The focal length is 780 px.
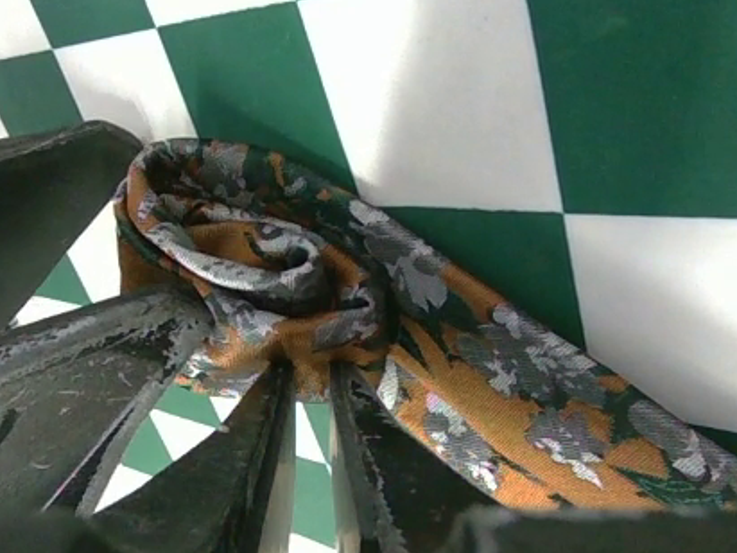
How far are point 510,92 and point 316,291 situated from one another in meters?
0.044

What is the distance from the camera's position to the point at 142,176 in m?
0.133

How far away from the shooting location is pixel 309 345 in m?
0.129

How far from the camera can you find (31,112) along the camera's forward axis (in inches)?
7.31

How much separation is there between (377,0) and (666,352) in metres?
0.068

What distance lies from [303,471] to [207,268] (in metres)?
0.097

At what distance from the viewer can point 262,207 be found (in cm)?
13.9

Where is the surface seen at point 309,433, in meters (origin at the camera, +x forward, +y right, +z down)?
(0.193, -0.015, 0.039)

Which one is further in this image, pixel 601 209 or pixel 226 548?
pixel 601 209

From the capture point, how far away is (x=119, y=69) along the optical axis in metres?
0.158

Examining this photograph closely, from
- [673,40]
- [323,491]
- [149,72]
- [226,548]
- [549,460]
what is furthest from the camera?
[323,491]

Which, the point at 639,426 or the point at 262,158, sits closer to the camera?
the point at 639,426

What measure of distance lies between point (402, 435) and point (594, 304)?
40 mm

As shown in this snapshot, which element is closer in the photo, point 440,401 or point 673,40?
point 673,40

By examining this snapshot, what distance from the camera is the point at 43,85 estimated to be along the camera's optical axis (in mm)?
176

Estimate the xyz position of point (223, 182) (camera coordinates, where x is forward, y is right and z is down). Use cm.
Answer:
(13.9, -2.6, -1.7)

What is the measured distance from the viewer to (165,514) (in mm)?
75

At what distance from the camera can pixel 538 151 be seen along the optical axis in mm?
114

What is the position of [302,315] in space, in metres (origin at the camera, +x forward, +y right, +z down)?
(0.129, -0.011, 0.006)

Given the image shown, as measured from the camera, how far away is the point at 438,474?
0.298ft

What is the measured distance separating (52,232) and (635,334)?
0.119 meters

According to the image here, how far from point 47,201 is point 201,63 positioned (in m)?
0.046

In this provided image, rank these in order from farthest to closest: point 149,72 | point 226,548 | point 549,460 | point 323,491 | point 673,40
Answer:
1. point 323,491
2. point 149,72
3. point 549,460
4. point 673,40
5. point 226,548
